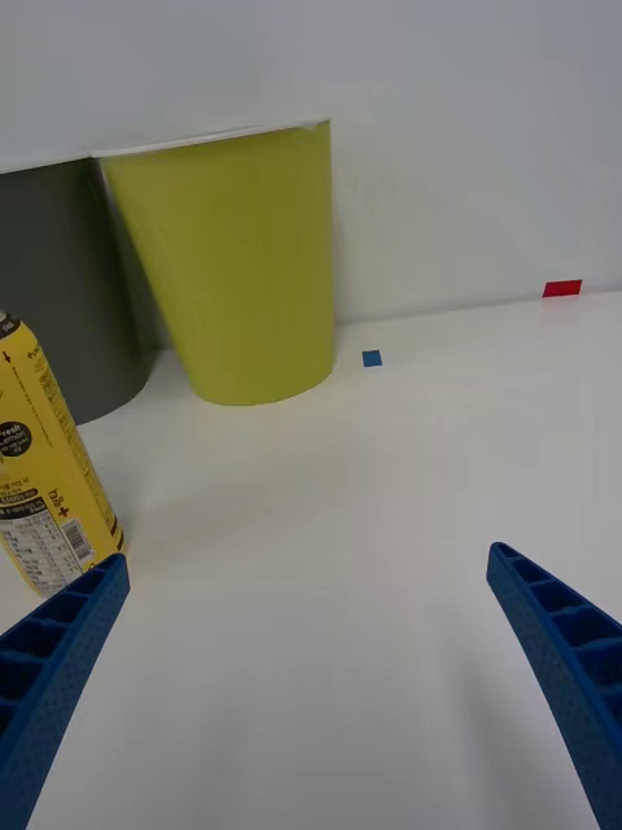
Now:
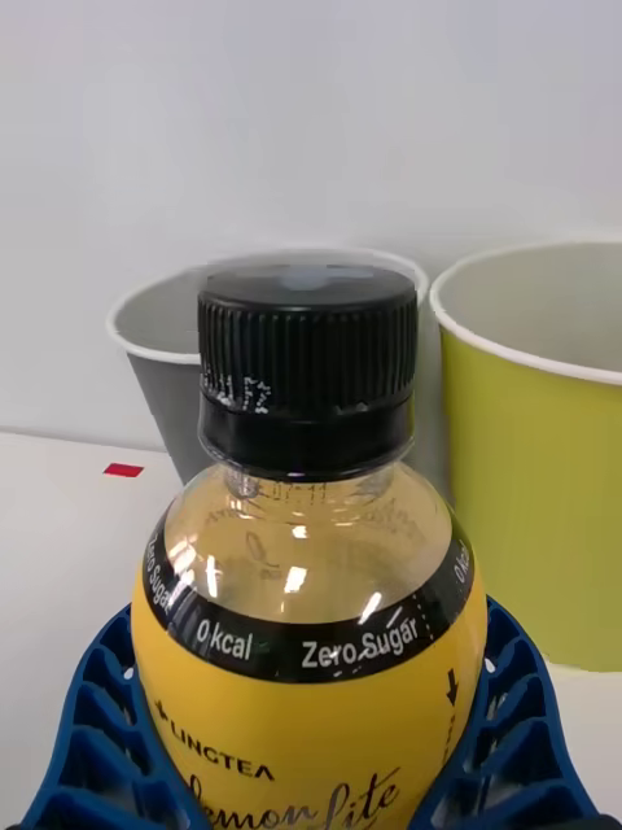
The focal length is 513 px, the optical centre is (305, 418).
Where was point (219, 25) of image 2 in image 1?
out of view
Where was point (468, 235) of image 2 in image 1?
[145, 131]
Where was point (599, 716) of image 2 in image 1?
[274, 419]
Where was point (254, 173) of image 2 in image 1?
out of view
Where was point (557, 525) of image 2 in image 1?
[200, 276]
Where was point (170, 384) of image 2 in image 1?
out of view
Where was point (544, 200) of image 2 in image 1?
[187, 99]
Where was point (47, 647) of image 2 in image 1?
out of view
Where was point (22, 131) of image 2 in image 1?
out of view
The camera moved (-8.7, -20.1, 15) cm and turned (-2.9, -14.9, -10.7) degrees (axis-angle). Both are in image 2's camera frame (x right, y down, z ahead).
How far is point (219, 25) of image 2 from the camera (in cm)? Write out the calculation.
Match in image 1: out of view, so can't triangulate
Estimated depth: about 33.5 cm
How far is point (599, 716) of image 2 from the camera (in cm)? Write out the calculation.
Match in image 1: (274, 419)
Lens distortion: small
With the camera's turn undone = (274, 419) rotated by (2.9, 14.9, 10.7) degrees = (411, 400)
Shift in y = 400 - 716 = -316 px
Pixels from centre = 400 - 418 = -18 px
Depth = (focal length * move down - pixels from centre * move ahead) / shift = (513 * (-20.1) - (-18) * 15) / (-316) = (-10311.3 - (-270)) / (-316) = -10041.3 / (-316) = 31.8 cm
